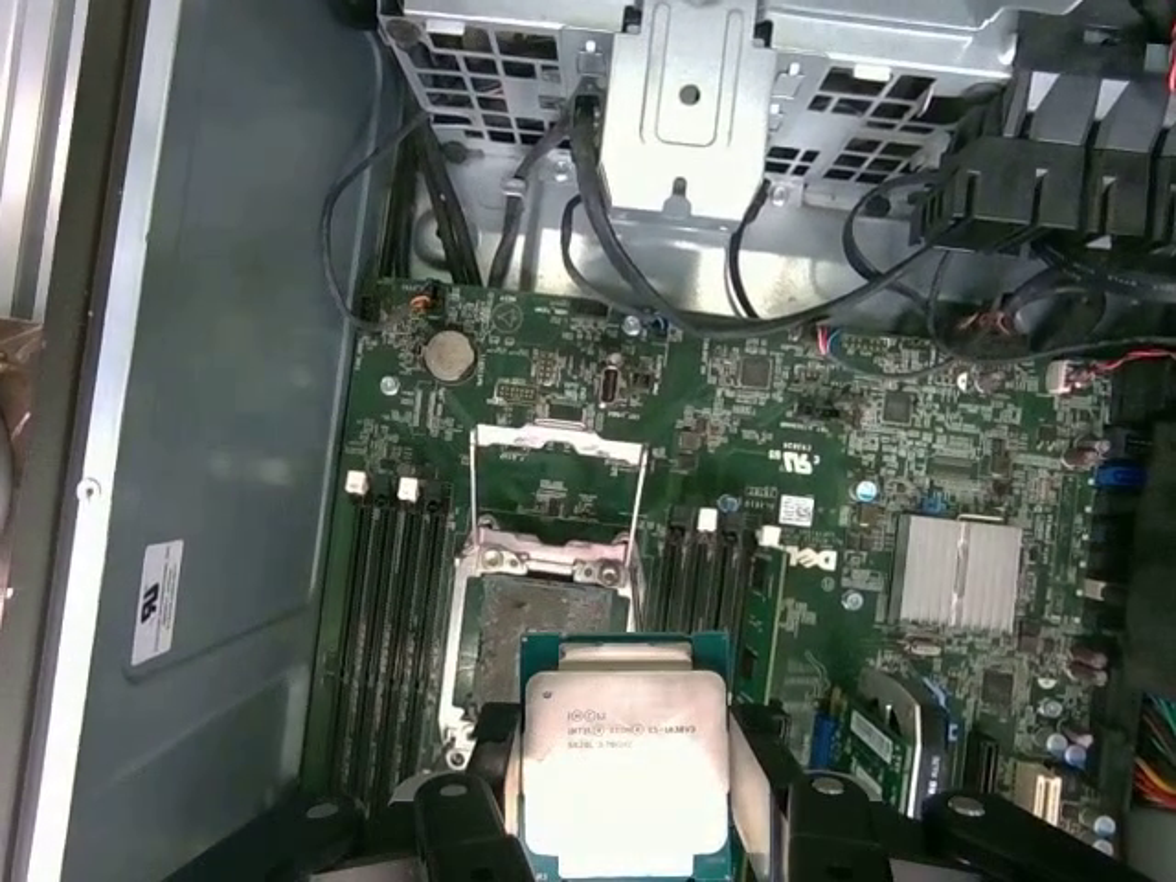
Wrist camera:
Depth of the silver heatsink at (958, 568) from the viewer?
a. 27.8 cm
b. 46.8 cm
a
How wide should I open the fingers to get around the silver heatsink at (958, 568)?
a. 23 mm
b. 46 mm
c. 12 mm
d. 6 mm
b
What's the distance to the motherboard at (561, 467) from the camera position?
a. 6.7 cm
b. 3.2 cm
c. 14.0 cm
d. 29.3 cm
d
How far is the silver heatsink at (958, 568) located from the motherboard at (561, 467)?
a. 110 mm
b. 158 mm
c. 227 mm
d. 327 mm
b
